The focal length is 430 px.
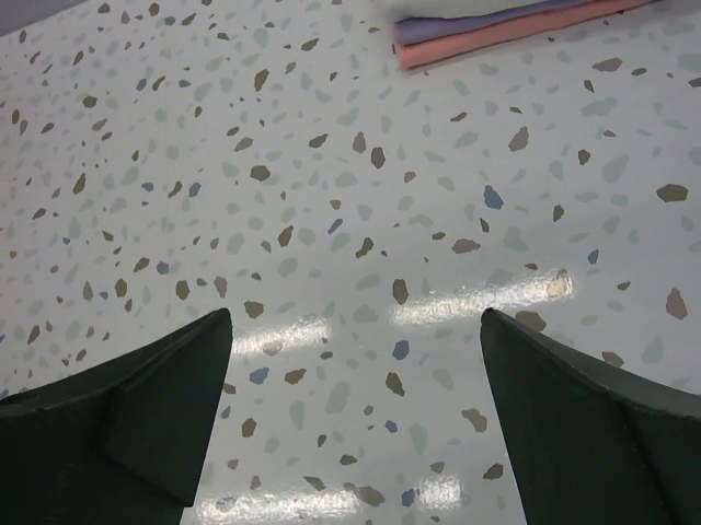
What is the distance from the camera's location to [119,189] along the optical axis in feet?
1.46

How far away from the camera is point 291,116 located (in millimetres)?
406

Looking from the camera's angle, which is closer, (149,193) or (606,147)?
(606,147)

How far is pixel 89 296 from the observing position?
424mm

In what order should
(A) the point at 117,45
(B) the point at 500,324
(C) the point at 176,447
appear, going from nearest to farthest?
(C) the point at 176,447, (B) the point at 500,324, (A) the point at 117,45

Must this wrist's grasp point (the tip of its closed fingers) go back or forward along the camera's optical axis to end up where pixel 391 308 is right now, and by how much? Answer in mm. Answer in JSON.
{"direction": "forward", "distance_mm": 190}

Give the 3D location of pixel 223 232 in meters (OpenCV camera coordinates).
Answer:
(-0.125, -0.034, 0.398)

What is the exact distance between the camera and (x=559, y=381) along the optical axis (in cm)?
9.2

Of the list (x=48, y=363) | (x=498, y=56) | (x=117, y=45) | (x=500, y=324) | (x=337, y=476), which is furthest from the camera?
(x=117, y=45)

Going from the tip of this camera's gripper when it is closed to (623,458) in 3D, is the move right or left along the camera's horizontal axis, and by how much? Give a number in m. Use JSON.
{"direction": "right", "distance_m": 0.045}

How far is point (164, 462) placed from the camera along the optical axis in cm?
9.8

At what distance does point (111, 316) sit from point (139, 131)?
0.647 feet

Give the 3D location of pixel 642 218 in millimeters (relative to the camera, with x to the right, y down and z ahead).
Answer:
(202, -37, 305)

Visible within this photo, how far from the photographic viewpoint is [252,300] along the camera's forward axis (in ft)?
1.23

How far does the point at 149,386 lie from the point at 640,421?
0.09 meters

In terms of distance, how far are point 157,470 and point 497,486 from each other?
0.26 m

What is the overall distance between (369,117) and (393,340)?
198mm

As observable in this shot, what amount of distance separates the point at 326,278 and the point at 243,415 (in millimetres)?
132

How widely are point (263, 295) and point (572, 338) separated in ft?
0.80

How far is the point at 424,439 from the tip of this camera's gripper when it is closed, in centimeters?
19.9

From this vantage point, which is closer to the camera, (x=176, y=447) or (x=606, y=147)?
(x=176, y=447)

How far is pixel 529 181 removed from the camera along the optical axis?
333mm

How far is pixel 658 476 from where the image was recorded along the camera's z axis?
0.203ft

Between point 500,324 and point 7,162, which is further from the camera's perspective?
point 7,162

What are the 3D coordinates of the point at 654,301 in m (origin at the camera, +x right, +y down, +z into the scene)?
(0.202, 0.022, 0.291)

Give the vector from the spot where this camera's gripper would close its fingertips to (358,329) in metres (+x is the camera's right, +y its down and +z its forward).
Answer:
(0.001, 0.030, 0.194)

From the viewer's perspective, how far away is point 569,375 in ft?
0.29
